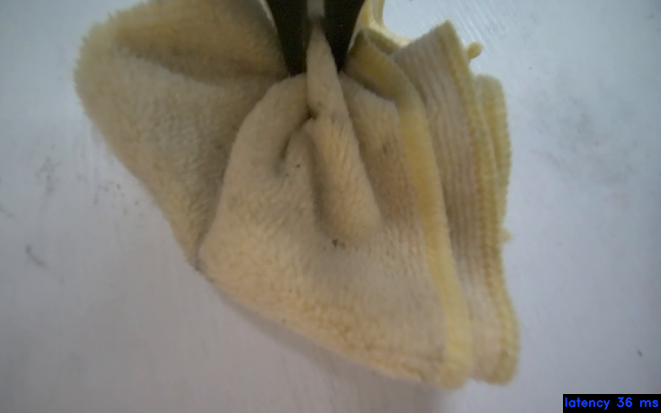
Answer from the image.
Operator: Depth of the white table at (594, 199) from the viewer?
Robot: 100 mm.
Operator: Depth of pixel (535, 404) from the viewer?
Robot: 76 mm.
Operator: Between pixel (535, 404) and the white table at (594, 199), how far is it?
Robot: 78 mm.
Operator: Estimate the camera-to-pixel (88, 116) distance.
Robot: 86 mm.
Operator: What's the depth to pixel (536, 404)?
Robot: 76 mm.
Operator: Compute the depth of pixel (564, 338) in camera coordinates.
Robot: 83 mm.
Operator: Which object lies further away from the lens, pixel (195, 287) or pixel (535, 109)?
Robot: Pixel (535, 109).
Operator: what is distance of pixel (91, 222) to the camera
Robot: 77 mm.
